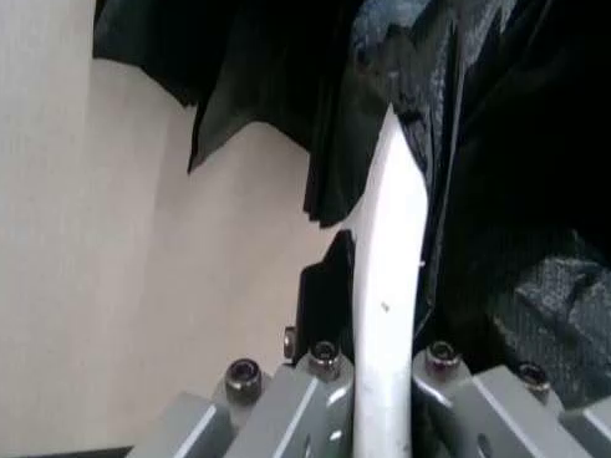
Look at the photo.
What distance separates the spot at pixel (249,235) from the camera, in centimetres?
37.6
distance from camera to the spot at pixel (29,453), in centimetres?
42.1
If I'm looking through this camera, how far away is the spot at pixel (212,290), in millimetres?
395
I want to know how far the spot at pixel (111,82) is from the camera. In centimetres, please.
26.8
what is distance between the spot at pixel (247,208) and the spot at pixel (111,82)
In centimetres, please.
13.1
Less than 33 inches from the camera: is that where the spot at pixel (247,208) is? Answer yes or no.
yes
